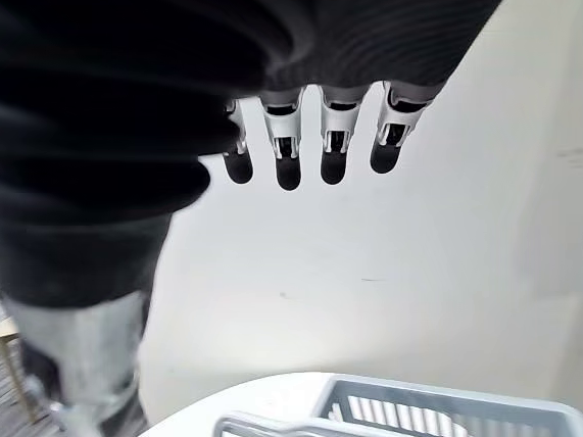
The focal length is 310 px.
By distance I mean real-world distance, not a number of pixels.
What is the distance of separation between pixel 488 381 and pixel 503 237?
0.262m

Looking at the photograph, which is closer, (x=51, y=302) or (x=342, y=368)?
(x=51, y=302)

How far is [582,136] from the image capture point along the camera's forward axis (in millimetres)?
455

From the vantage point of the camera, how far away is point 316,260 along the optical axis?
1.985 ft

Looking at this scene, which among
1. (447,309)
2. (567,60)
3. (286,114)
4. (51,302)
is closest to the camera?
(51,302)

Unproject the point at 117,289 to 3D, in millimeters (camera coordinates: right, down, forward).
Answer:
(-42, 17, 72)

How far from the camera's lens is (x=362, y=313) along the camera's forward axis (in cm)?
60.1

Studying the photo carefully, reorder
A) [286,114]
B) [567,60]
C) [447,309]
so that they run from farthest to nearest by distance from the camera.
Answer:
[447,309]
[567,60]
[286,114]

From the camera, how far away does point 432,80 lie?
0.083 m

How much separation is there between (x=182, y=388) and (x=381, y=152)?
2.669 ft

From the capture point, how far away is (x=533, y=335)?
1.705 feet

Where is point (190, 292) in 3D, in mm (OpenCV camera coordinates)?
(-228, 167, 686)

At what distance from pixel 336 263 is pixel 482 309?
255 mm

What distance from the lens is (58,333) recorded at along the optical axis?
0.236 feet

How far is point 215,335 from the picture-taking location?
27.41 inches

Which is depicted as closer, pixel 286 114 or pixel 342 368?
pixel 286 114

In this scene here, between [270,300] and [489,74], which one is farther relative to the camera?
[270,300]

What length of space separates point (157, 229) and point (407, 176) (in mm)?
517

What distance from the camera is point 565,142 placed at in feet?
1.517

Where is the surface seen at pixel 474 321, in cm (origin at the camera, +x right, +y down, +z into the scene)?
(31.6, 17.8, 54.3)

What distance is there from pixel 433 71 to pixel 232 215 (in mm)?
568

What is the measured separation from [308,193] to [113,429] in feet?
1.650

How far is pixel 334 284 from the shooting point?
0.606 meters
